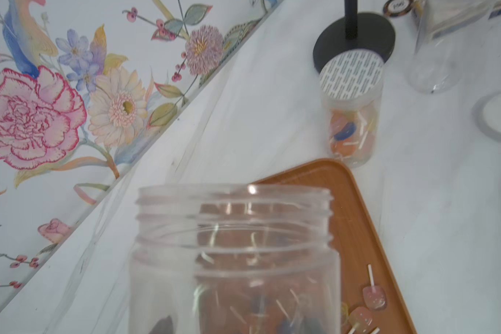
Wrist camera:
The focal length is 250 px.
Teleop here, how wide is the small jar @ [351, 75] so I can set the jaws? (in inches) My estimate is 2.0 inches.
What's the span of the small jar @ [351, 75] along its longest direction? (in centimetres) It measures roughly 11.6 centimetres.
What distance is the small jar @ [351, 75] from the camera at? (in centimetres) It's 22.1 centimetres away.
